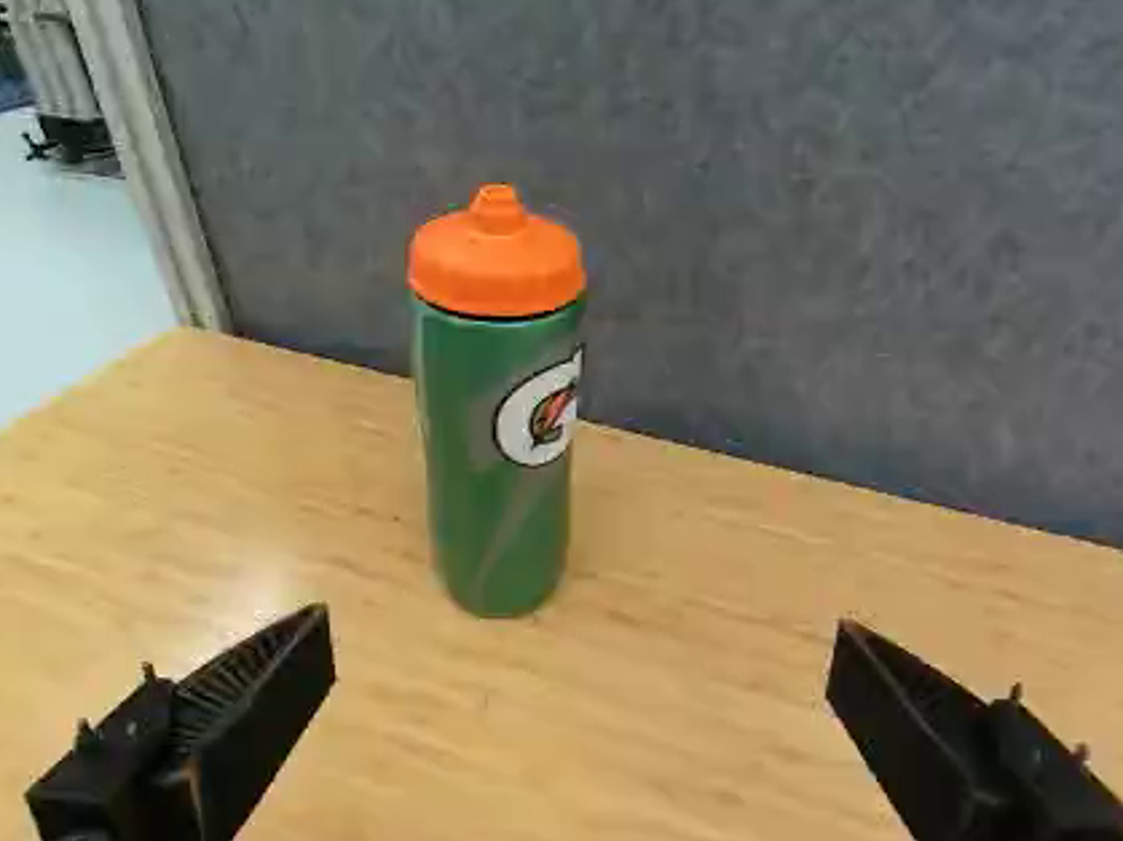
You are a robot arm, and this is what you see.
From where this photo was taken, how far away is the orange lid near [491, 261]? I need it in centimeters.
Depth: 23.7 cm.

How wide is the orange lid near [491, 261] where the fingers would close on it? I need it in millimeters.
Around 65 mm, I'd say.

